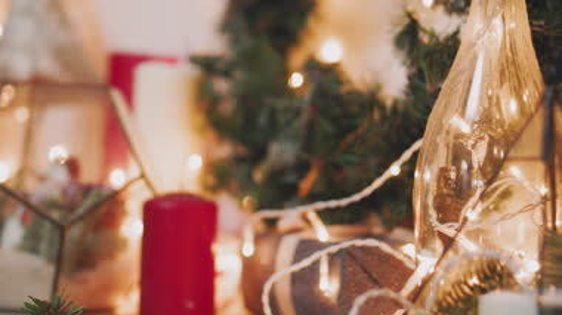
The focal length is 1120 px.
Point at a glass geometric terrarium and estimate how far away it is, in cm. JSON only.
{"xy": [30, 194], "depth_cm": 92.2}
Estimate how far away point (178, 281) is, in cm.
89.8
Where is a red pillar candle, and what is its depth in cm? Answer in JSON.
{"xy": [178, 259], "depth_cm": 89.7}
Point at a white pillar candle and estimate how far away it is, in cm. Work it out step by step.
Location: (167, 123)
Opposite edges: (161, 62), (175, 190)
Span in pixels = √((175 - 161)² + (190 - 62)²) = 129 px
Real span ≈ 13.0 cm
Distance from the camera = focal length · real span / span in pixels = 1120 · 13.0 / 129 = 112.9 cm
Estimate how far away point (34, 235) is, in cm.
90.5
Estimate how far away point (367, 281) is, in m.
0.792
